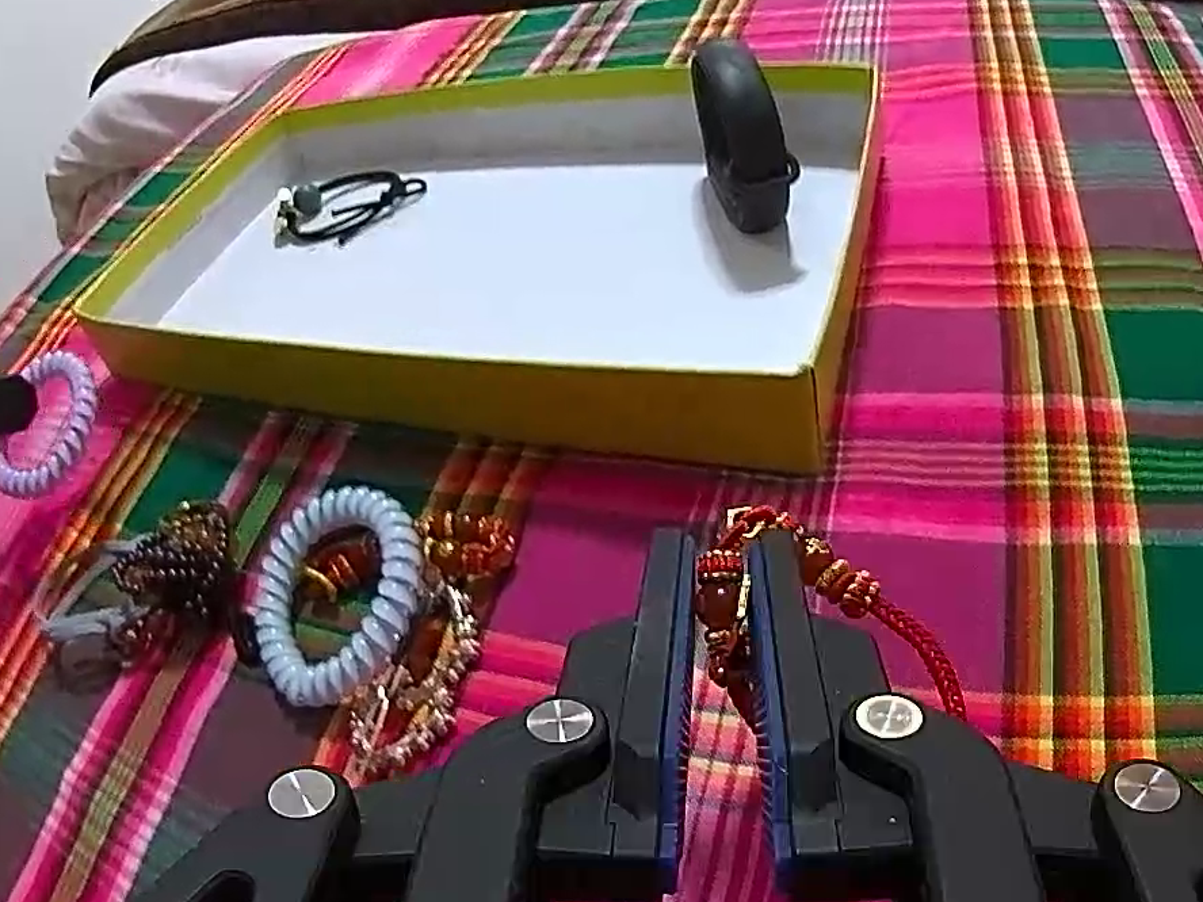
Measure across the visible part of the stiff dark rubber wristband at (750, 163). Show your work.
Real size ≈ 6.1 cm
Endpoints: (708, 43), (774, 229)
Size in the image = √((774 − 708)² + (229 − 43)²) = 197 px
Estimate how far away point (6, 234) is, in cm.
108.9
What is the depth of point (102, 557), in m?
0.203
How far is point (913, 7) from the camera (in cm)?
37.8
